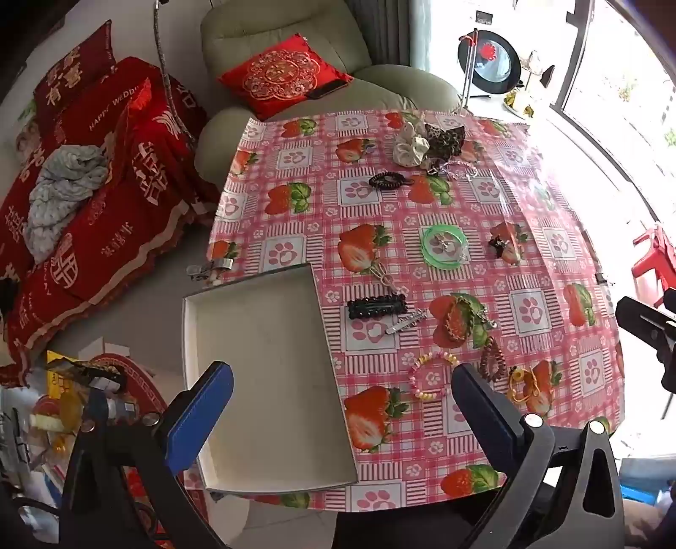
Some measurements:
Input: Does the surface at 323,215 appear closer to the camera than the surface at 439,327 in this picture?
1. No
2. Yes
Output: 1. No
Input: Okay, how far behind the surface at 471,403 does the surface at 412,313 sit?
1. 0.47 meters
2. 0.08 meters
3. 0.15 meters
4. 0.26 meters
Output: 4. 0.26 meters
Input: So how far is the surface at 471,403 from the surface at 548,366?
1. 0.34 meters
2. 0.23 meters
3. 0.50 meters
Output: 1. 0.34 meters
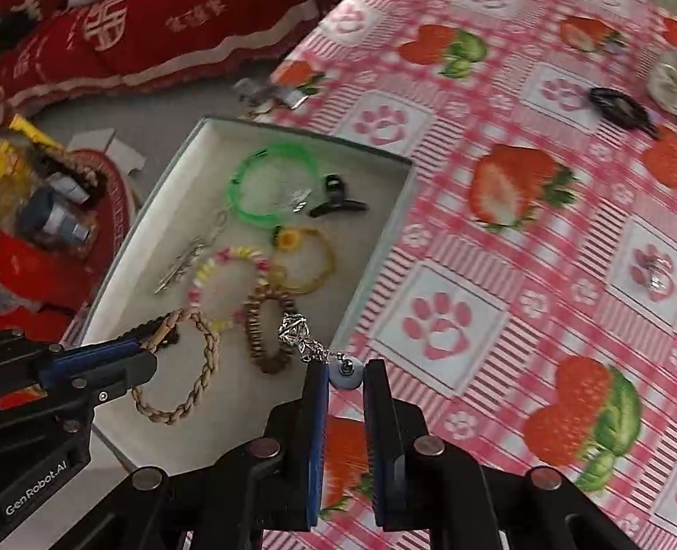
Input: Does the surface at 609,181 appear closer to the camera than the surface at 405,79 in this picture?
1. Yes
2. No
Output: 1. Yes
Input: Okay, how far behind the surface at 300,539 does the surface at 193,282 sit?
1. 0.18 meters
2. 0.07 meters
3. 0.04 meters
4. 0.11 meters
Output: 2. 0.07 meters
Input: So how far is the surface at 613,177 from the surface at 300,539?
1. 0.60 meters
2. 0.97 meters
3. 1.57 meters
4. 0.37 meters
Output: 4. 0.37 meters
